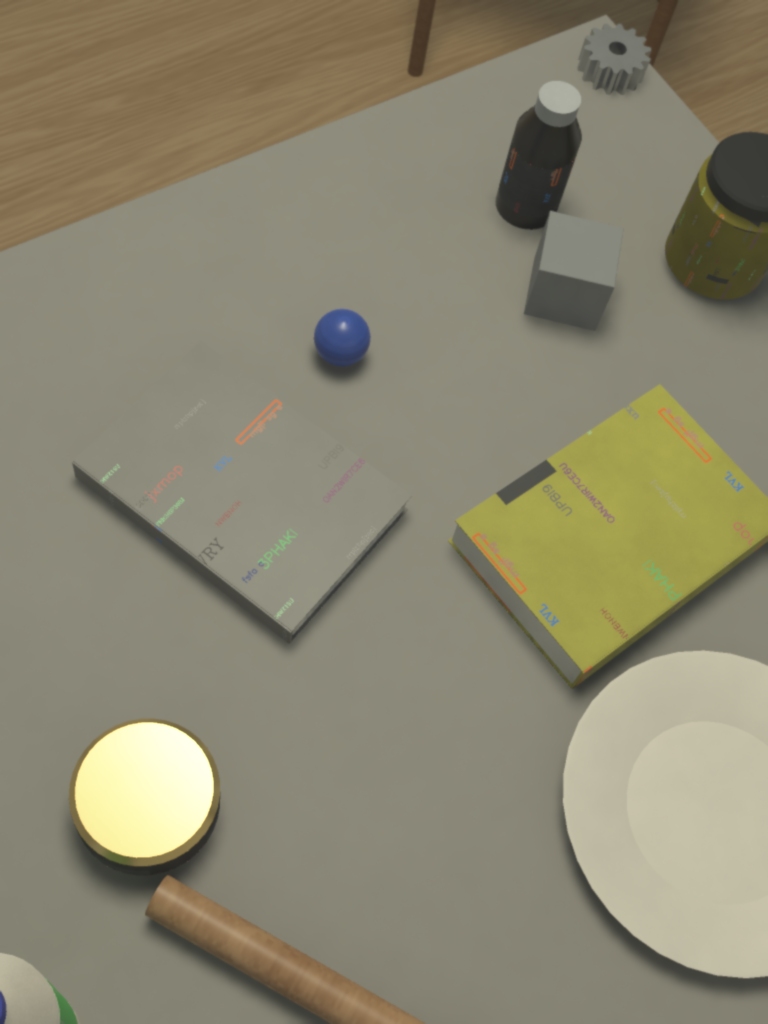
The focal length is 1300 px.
1. As seen in the photo, which lies farther from the camera: the can @ (x=145, y=796) or the block @ (x=574, y=271)?
block
2. Can you tell how far the ball @ (x=342, y=337) is from the camera in centimeters?
88.6
3. How far does the camera sit from the bottle @ (x=540, y=157) in centimeters?
92.3
4. Between the can @ (x=145, y=796) and the block @ (x=574, y=271), how far is it in centimeters?
46.0
5. Where along the depth axis is the point at (x=85, y=470), counting from the camera in centimeters?
83.7
6. Which is nearer to the camera, would you say: the point at (x=450, y=112) or the point at (x=193, y=796)?
point at (x=193, y=796)
7. Find the depth of the point at (x=287, y=833). (in centimeters)
76.8
8. What's the depth to the point at (x=187, y=647) in centimeters?
81.3
